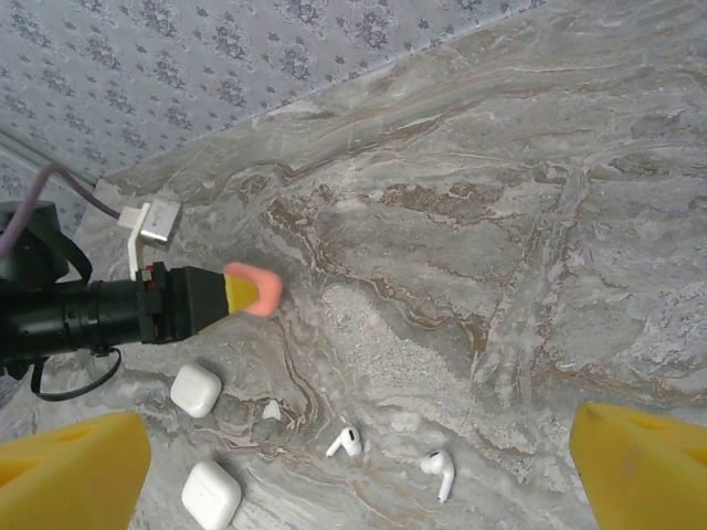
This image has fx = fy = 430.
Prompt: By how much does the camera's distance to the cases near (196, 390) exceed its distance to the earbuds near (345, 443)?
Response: approx. 3.7 inches

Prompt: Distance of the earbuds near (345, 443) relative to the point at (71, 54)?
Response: approx. 24.5 inches

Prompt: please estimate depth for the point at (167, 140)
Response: approx. 28.4 inches

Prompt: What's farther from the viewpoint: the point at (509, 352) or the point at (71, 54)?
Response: the point at (71, 54)

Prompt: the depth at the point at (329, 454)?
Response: approx. 13.6 inches

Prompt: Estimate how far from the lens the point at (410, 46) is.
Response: approx. 20.5 inches

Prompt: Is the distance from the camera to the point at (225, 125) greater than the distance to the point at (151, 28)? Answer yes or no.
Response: yes

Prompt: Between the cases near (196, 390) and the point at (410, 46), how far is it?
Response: approx. 18.1 inches

